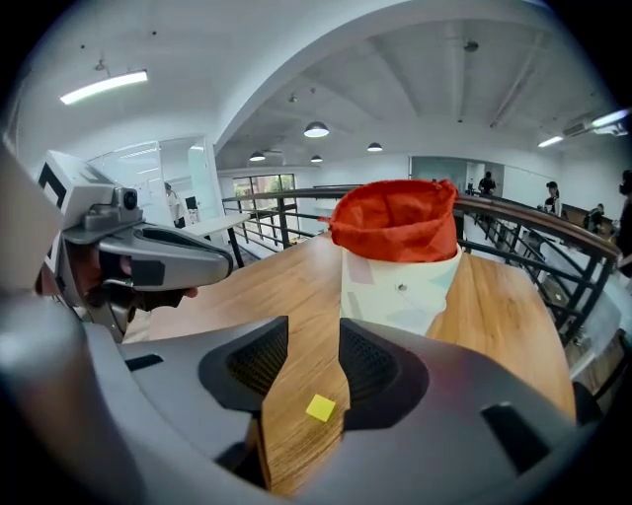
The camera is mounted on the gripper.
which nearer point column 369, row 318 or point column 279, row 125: Point column 369, row 318.
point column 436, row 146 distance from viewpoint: 13.0 ft.
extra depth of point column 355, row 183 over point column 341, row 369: 21.3 ft.
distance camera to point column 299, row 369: 0.7 ft.
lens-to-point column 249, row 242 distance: 9.3 ft.
